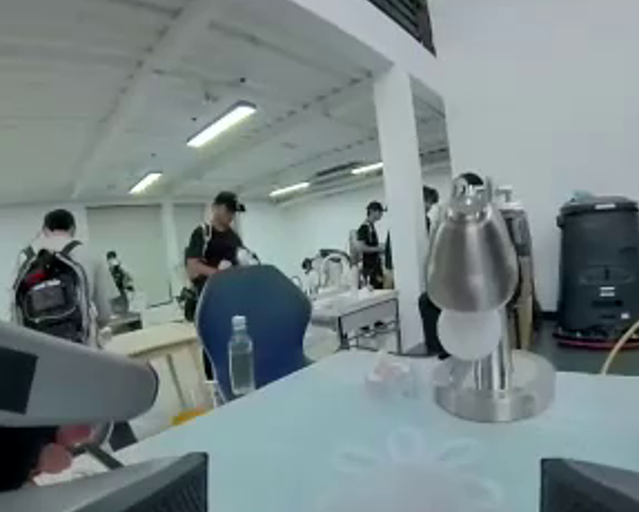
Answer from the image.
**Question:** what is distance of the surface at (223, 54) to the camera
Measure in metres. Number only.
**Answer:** 2.61

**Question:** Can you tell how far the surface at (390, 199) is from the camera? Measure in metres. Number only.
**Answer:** 2.63

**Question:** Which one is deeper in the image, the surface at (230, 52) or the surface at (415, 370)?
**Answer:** surface at (230, 52)

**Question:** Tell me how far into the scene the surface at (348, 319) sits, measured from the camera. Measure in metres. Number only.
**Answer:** 2.00

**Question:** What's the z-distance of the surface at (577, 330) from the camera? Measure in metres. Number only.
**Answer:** 1.77

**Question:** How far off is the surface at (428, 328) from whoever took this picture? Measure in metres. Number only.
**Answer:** 1.93

